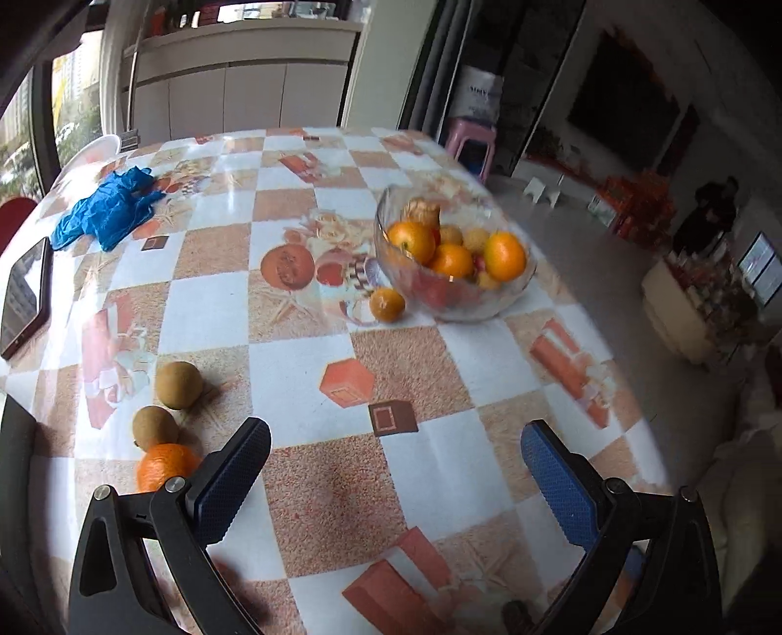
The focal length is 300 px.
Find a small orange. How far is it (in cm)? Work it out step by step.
Position in the image: (411, 237)
Opposite edges: (394, 224), (434, 252)
Size in pixels = sqrt((434 - 394)**2 + (252 - 224)**2) = 49 px
Physical size ~ 3.2 cm
Depth = focal length * physical size / size in pixels = 300 * 3.2 / 49 = 19.6 cm
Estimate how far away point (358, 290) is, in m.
0.215
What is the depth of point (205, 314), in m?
0.171
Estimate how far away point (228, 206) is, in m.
0.244
